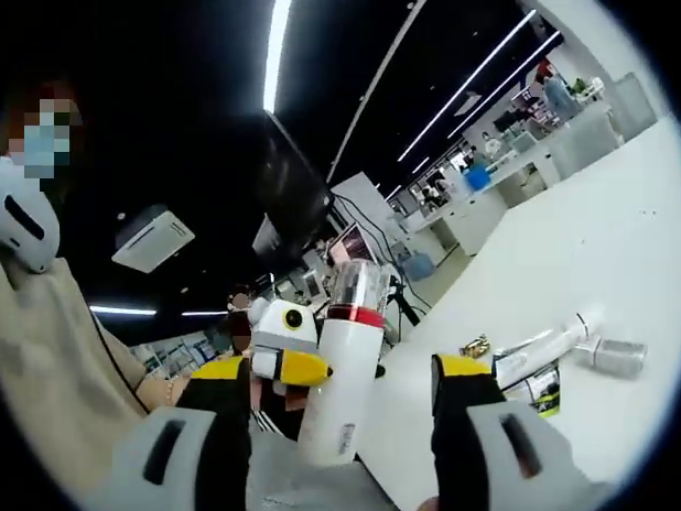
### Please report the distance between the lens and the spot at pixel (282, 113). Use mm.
About 2276 mm.

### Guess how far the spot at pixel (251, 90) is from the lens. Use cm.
About 163.0 cm.

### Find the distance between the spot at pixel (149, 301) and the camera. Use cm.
About 351.8 cm.

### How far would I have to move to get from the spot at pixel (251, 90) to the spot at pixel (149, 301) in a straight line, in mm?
About 4408 mm.

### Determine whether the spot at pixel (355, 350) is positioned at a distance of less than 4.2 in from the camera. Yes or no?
No.

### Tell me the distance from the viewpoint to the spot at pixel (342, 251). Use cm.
About 88.4 cm.

